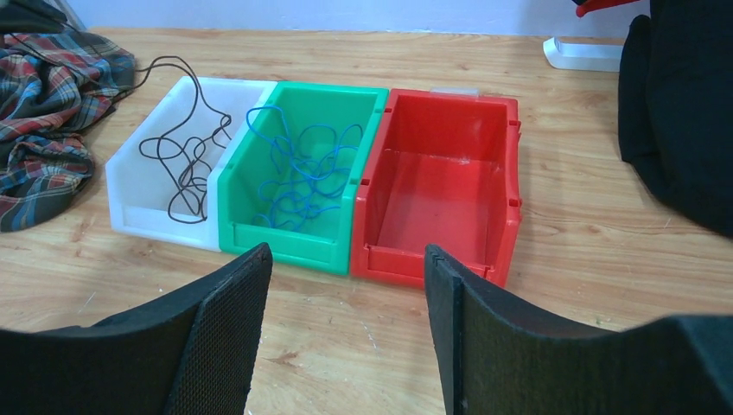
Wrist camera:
Query: Would tapping the white plastic bin at <141, 186> from the left move it closer to the middle of the image?
Result: yes
Query: The white plastic bin at <141, 186> would fall on which page of a book spread, left or right, if the image is printed mirrored?
Result: right
